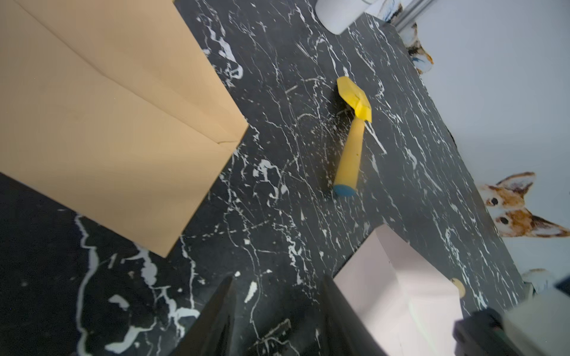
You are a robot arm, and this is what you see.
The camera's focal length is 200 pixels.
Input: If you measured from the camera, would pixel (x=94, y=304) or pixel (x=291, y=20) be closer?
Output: It looks like pixel (x=94, y=304) is nearer.
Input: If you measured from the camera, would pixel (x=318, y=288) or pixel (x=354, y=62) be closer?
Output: It looks like pixel (x=318, y=288) is nearer.
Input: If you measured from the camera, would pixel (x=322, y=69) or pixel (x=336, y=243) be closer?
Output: It looks like pixel (x=336, y=243) is nearer.
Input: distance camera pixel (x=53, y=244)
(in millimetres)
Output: Close to 114 millimetres.
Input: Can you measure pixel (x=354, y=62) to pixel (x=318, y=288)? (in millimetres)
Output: About 361 millimetres.
